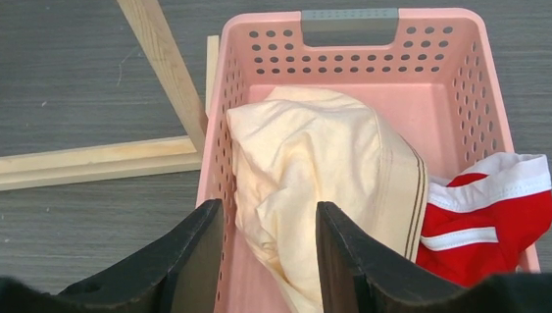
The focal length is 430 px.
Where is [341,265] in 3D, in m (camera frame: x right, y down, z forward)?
(0.014, 0.023, 0.090)

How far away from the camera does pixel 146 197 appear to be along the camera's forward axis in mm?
383

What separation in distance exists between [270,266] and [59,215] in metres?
0.212

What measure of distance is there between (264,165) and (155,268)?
220 mm

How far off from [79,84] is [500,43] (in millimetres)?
439

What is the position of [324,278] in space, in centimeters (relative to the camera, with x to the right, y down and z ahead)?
(1.3, 3.4, 11.8)

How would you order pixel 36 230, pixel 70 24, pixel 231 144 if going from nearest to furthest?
pixel 231 144 < pixel 36 230 < pixel 70 24

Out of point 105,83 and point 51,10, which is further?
point 51,10

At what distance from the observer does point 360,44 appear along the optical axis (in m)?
0.384

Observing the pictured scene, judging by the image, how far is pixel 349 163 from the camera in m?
0.285

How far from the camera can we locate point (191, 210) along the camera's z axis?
374 mm

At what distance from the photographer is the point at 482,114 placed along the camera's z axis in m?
0.320

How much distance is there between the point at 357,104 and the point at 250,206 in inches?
4.64

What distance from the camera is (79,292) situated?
0.230 feet

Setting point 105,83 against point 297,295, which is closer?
point 297,295

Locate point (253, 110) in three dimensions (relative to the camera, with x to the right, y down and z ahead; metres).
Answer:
(-0.017, -0.035, 0.325)

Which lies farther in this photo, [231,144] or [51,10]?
[51,10]

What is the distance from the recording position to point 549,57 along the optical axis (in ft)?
1.357

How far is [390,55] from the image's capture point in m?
0.379

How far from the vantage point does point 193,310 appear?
0.305 ft

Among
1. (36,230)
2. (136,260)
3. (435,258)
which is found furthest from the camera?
(36,230)

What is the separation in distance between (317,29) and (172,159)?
0.167 metres

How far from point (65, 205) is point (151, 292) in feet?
1.190
